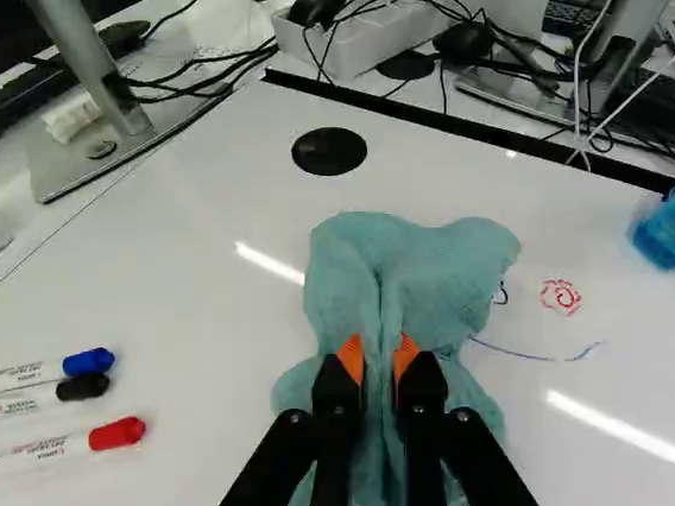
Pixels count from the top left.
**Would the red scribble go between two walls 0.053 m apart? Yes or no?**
yes

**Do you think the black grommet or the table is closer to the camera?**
the table

